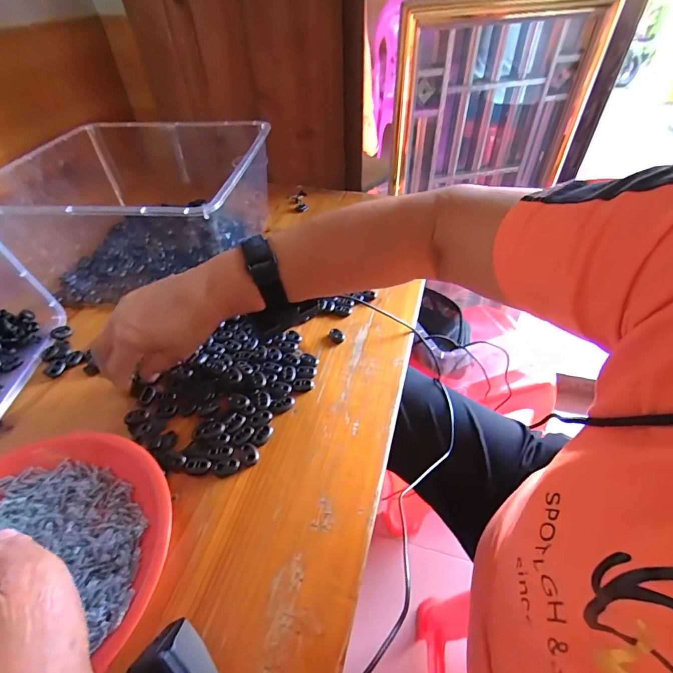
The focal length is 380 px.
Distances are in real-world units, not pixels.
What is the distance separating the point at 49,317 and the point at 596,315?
572mm

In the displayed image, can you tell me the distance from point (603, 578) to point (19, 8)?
1436 millimetres

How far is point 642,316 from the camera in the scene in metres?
0.20

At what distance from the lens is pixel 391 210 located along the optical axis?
323 mm

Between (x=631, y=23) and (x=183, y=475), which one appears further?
(x=631, y=23)

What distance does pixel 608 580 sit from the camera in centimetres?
18.5

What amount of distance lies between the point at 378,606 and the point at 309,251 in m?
0.89

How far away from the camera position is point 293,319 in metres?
0.38

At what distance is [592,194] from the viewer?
22.8 centimetres

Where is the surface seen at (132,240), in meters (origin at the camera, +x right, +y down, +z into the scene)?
(-0.311, -0.146, 0.582)

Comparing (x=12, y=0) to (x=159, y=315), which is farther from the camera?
(x=12, y=0)

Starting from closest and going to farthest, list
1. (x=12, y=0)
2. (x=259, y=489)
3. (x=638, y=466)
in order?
(x=638, y=466) → (x=259, y=489) → (x=12, y=0)

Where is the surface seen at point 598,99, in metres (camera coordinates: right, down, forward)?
(0.496, -0.447, 0.721)

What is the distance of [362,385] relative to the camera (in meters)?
0.39

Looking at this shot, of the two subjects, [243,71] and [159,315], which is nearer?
[159,315]

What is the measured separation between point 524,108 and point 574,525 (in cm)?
206.9

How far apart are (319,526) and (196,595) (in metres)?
0.10

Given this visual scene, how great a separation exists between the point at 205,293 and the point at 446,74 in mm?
574

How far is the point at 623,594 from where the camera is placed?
0.18 m

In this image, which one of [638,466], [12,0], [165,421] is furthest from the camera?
[12,0]

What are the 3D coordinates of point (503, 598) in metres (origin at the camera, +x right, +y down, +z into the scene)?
(0.128, 0.200, 0.291)

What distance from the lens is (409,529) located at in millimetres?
992

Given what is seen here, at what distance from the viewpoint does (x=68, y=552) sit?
0.28m
